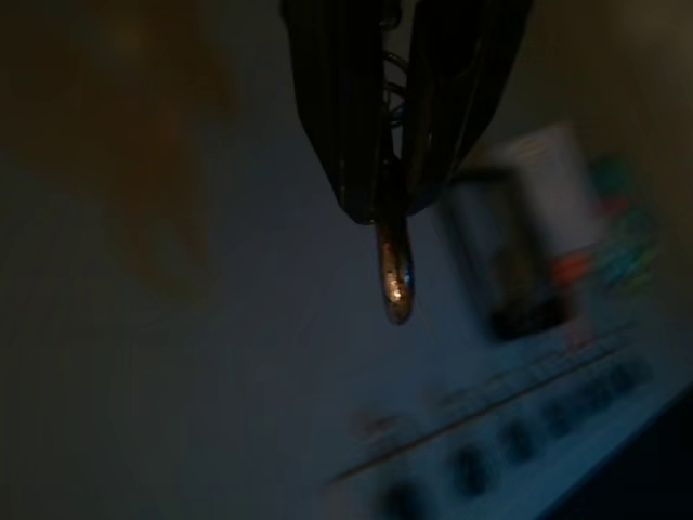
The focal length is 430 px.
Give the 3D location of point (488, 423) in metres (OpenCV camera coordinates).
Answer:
(0.081, 0.089, 0.244)

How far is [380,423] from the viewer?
0.201 meters

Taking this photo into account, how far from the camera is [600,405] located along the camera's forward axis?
31.8 centimetres

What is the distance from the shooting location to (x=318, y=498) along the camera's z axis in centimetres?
17.0

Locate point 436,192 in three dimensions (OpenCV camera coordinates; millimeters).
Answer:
(19, -16, 90)

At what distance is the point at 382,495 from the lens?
0.189 m

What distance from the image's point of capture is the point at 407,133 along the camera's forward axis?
0.268 feet

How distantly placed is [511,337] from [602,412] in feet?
0.358

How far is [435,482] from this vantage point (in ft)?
0.683

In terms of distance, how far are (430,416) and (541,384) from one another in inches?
4.30

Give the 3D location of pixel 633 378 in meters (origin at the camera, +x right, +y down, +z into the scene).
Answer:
(0.244, 0.095, 0.361)

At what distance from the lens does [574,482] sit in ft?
0.887

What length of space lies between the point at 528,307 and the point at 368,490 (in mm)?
175

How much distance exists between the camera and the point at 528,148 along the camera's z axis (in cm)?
32.7

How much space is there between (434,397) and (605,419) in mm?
177

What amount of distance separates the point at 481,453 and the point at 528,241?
6.29 inches

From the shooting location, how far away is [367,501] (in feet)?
0.602

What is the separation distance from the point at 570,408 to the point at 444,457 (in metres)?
0.130
